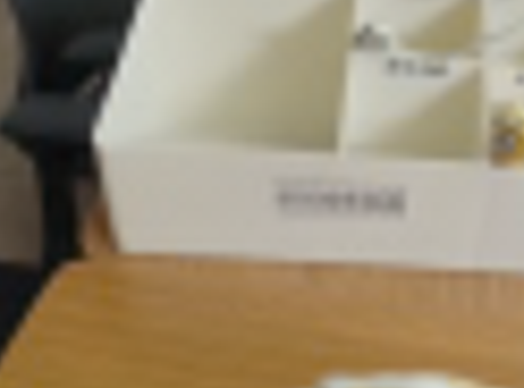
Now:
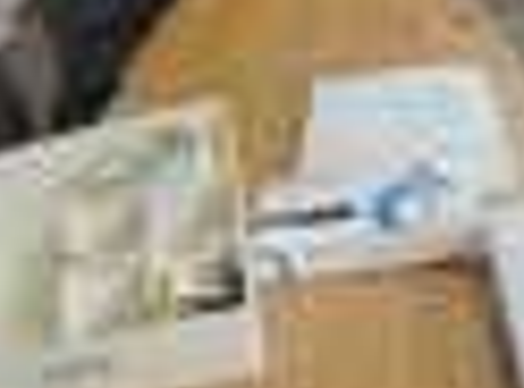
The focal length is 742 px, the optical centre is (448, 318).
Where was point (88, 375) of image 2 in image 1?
[353, 211]
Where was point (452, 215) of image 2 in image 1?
out of view
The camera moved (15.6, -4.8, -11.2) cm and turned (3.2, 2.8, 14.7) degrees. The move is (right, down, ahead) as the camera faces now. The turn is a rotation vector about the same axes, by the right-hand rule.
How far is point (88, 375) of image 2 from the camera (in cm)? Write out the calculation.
Match in image 1: (353, 211)
Lens distortion: too large to triangulate
Depth by eye: about 40.4 cm
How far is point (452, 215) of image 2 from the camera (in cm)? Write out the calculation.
Match in image 1: out of view, so can't triangulate
Depth by eye: about 50.9 cm
